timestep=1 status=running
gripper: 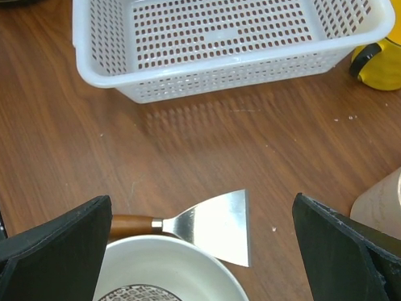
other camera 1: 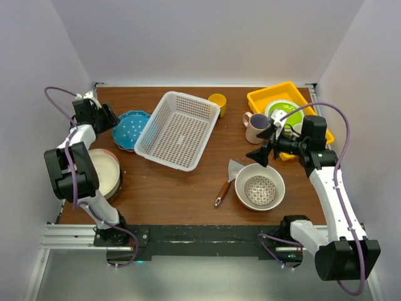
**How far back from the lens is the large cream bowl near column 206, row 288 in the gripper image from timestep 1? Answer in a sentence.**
It's 306 mm away.

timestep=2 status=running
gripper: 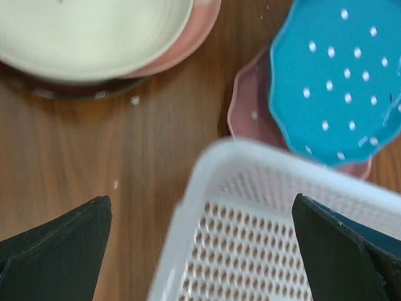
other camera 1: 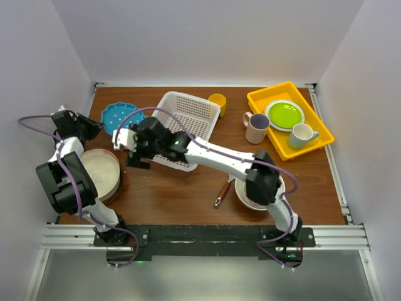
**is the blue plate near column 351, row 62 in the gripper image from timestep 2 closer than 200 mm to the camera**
no

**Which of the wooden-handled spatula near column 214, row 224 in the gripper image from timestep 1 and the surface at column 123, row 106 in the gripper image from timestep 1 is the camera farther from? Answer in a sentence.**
The surface at column 123, row 106 in the gripper image from timestep 1 is deeper.

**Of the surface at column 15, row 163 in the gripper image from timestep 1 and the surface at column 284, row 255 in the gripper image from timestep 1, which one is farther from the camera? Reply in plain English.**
Probably the surface at column 15, row 163 in the gripper image from timestep 1.

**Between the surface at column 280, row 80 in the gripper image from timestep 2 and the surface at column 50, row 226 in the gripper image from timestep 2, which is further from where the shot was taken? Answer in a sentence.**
It's the surface at column 280, row 80 in the gripper image from timestep 2.

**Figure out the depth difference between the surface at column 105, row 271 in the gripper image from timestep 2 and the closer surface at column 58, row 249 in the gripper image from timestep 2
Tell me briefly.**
About 201 mm further away.

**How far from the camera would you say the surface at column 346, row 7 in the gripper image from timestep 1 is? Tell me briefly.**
Somewhere near 398 mm.

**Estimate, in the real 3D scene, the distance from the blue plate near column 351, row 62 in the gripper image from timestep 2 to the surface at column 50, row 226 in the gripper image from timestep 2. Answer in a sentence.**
That's roughly 311 mm.

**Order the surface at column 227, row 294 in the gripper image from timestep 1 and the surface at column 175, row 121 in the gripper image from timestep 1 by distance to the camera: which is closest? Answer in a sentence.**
The surface at column 227, row 294 in the gripper image from timestep 1 is closest.

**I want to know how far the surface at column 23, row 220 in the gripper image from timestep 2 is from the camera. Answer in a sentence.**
I'd say 282 mm.

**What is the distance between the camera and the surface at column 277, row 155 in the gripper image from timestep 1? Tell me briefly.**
396 mm.

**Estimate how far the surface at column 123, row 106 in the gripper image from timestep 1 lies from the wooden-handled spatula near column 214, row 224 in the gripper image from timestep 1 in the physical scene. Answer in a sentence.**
I get 206 mm.

